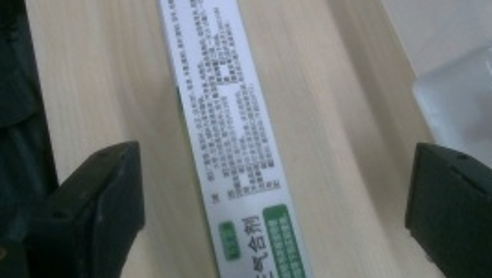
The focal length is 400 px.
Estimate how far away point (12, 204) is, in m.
0.295
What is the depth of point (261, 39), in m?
0.242
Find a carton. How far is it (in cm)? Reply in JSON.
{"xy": [241, 147], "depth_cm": 12.8}
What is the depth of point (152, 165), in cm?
21.5
